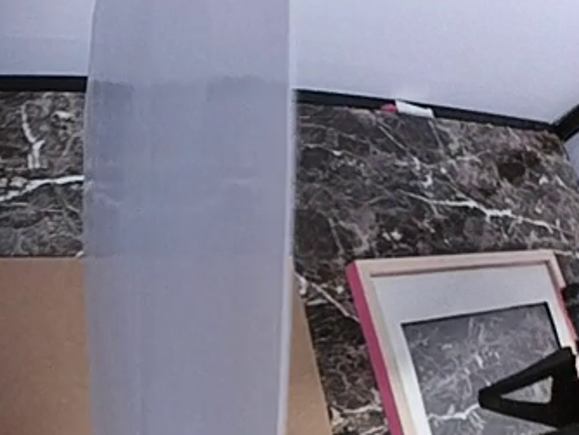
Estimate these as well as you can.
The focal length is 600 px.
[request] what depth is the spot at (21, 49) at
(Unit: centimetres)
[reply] Looks like 50.2cm.
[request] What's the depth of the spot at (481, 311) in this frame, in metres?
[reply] I'd estimate 0.640m.
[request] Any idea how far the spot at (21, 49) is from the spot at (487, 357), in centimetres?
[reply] They're about 57.1cm apart.
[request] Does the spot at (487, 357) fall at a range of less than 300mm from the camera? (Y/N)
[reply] N
